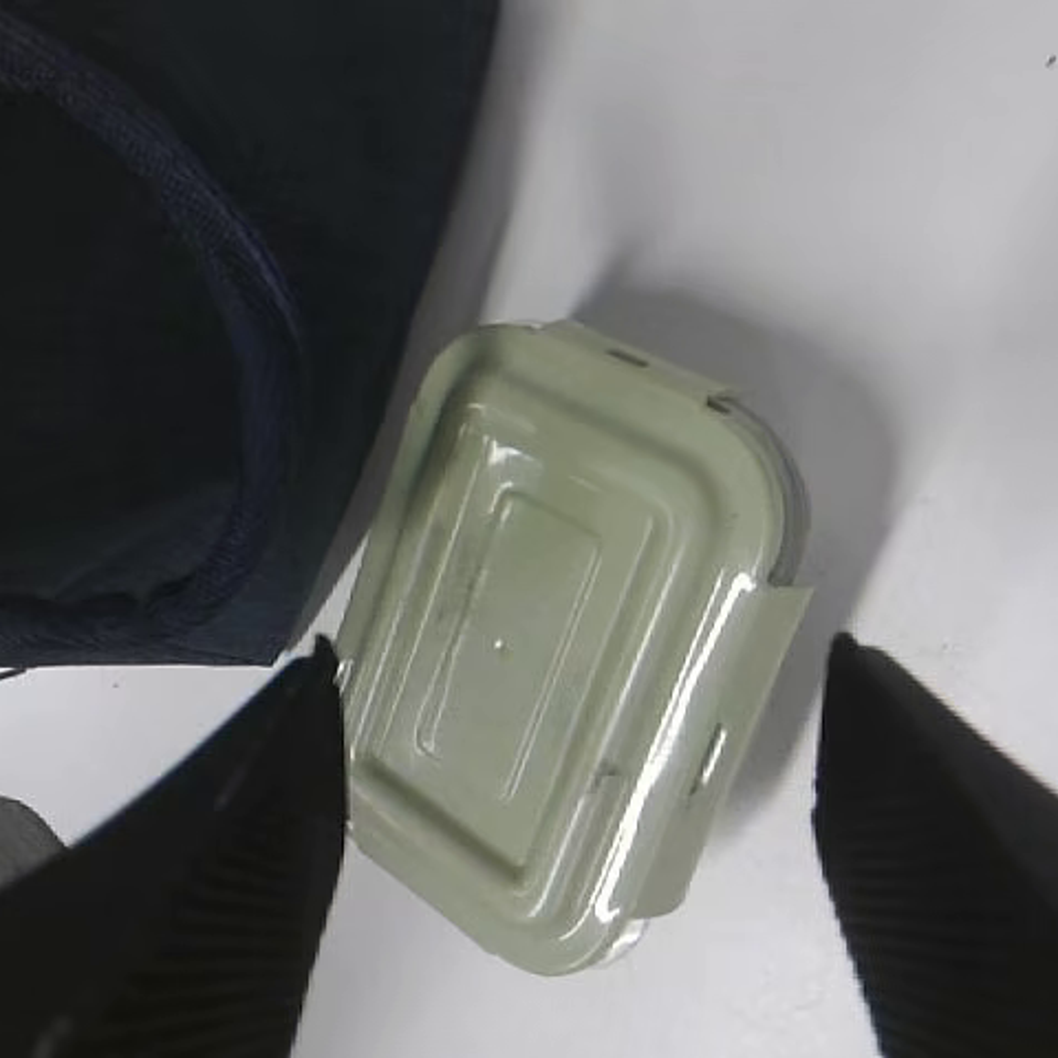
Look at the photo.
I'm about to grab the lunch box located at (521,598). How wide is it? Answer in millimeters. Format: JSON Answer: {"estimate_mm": 108}
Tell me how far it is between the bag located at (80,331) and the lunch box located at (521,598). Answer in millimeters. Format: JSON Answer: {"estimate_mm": 110}
